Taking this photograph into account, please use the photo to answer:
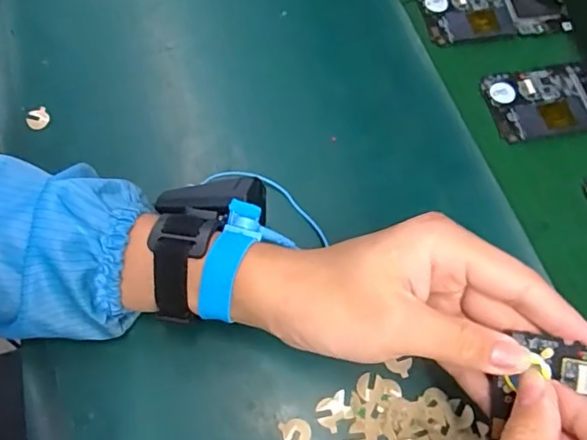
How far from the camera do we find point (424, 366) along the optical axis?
348mm

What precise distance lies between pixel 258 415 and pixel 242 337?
50 millimetres

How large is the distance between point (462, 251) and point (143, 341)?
0.215 meters

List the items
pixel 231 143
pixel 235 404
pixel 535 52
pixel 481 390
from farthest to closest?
pixel 535 52 → pixel 231 143 → pixel 235 404 → pixel 481 390

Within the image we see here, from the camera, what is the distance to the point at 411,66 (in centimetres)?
44.2

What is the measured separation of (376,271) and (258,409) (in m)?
0.138

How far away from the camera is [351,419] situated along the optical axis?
334mm

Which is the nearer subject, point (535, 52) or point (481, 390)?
point (481, 390)

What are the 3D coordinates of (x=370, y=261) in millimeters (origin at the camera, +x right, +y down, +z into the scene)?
(37, 20, 259)

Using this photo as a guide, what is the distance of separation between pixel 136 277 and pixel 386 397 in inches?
6.82

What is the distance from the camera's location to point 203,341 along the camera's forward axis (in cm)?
35.0

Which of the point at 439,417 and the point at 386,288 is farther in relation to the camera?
the point at 439,417

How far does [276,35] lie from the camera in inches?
18.27

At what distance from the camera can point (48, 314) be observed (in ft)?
0.993

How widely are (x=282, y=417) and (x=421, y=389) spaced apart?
0.293ft

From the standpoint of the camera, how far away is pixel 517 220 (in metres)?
0.383

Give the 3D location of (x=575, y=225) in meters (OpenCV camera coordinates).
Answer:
(0.205, 0.004, 0.409)

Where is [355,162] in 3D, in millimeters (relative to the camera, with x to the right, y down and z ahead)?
(47, -44, 412)

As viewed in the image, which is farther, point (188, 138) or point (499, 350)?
point (188, 138)

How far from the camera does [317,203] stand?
40.3 cm

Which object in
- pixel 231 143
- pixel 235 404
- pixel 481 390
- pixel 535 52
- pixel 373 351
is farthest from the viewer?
pixel 535 52

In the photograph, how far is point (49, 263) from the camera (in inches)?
11.11

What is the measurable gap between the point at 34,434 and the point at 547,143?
42.6 centimetres
